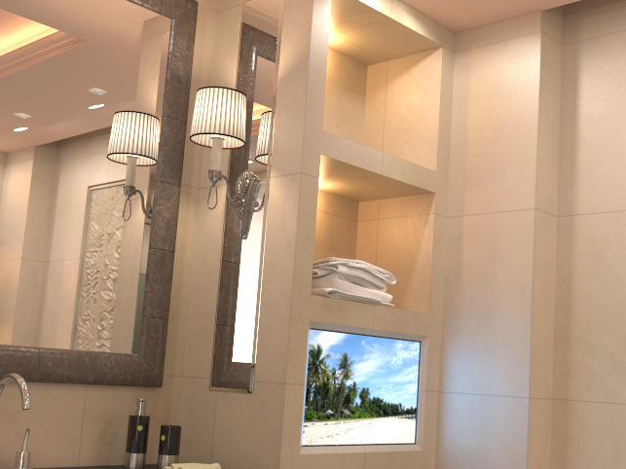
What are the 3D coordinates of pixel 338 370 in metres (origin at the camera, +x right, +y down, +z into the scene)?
(0.08, 0.43, 2.74)

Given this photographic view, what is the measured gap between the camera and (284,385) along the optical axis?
8.37ft

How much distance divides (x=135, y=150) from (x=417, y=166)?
976 mm

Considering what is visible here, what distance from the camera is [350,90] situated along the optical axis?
134 inches

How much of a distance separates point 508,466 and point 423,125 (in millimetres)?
1276

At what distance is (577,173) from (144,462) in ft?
5.70

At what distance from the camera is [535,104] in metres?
2.99

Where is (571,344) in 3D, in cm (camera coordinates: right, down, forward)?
(88, 38, 290)

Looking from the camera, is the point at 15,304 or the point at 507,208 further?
the point at 507,208

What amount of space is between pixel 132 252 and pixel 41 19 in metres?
0.74

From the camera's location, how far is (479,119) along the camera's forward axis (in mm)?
3151

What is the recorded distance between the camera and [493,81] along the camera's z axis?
3.14 meters

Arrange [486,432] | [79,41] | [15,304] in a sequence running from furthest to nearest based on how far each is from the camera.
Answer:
[486,432]
[79,41]
[15,304]

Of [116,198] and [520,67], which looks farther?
[520,67]

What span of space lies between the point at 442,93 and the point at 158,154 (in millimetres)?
1081

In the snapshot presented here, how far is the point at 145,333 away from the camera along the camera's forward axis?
2766mm

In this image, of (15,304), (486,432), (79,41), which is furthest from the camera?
(486,432)

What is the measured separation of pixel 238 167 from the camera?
2.87 metres

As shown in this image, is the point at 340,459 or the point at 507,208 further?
the point at 507,208

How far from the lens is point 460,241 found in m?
3.12

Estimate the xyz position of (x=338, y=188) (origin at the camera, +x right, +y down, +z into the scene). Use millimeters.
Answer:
(94, -170, 3185)

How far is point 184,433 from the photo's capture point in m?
2.84

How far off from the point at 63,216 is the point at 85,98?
0.37 metres
